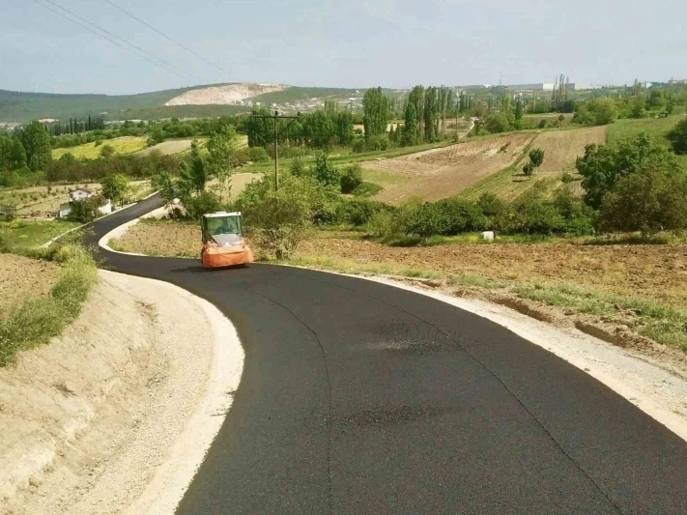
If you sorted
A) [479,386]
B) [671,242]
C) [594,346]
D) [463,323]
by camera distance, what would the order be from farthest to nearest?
[671,242] → [463,323] → [594,346] → [479,386]

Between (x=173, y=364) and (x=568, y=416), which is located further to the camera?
(x=173, y=364)

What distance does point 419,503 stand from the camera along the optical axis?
4913mm

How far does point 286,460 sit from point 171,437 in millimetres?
1764

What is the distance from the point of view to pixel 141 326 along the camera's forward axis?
12561mm

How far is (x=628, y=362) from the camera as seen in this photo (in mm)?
8595

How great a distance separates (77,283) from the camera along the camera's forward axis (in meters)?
11.8

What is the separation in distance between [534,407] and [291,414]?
2.84 meters

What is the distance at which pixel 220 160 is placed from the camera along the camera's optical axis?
2862 inches

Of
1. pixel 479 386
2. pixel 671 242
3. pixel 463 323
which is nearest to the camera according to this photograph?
pixel 479 386

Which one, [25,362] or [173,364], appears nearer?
[25,362]

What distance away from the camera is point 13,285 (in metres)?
14.1

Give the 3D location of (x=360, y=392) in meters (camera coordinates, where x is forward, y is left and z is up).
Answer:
(7.82, -0.23, -1.76)

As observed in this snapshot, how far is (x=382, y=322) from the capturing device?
12158 millimetres

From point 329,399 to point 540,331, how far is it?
4.93 metres

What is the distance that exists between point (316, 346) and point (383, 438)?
4.35 metres

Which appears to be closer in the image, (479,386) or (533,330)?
(479,386)

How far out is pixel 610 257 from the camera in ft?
100

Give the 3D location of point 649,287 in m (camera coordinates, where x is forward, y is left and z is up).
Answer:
(21.46, -10.93, -1.07)

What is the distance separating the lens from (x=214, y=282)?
20.8m

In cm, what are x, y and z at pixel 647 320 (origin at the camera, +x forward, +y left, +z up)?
(1051, -532, -110)

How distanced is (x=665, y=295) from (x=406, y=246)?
1073 inches

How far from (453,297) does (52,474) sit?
36.2 feet
